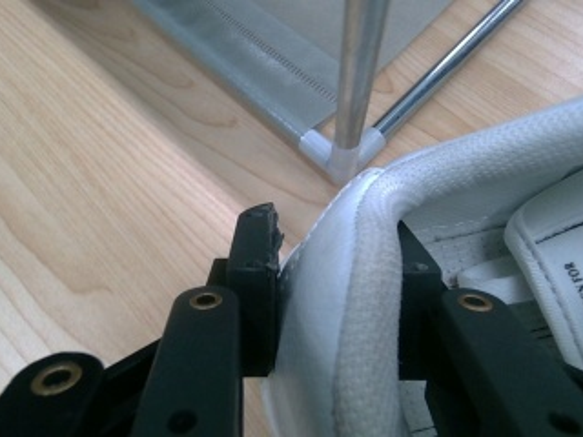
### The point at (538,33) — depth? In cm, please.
19.3cm

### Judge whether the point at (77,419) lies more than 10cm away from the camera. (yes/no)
no

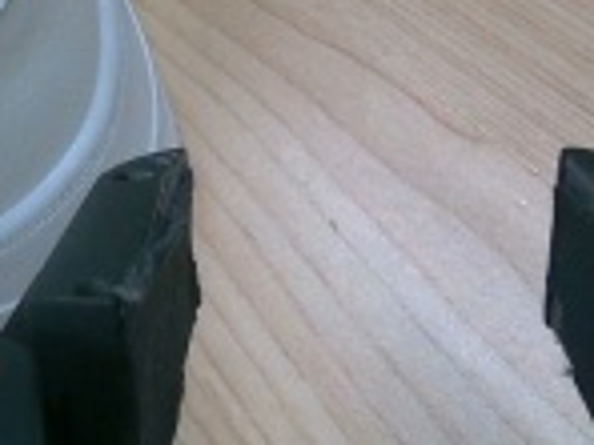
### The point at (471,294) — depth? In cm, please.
16.2cm

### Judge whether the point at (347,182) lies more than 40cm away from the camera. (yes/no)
no

